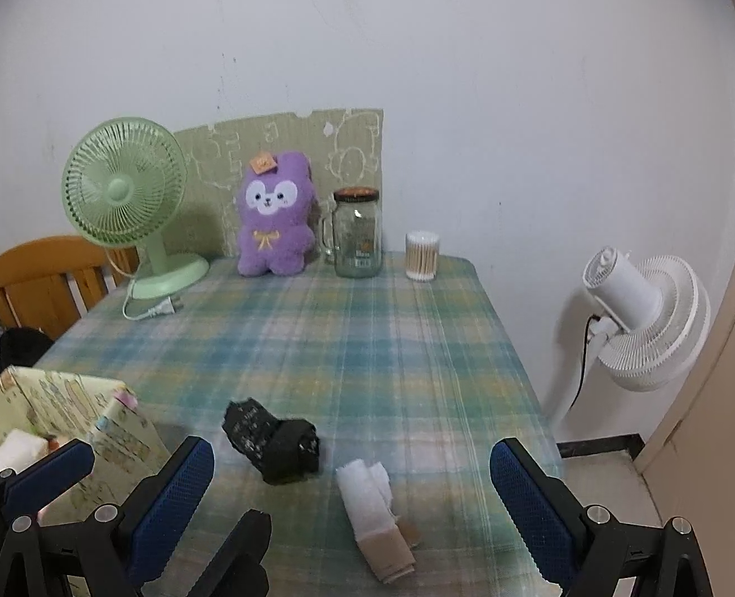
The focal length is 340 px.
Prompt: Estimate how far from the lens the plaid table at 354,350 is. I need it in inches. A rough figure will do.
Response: 15 in

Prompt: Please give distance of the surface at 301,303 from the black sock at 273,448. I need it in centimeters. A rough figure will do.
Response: 29 cm

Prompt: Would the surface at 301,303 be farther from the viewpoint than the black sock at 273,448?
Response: yes

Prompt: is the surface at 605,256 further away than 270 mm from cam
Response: yes

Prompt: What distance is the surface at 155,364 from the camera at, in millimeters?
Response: 365 mm

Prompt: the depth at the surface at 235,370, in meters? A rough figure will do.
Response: 0.36 m

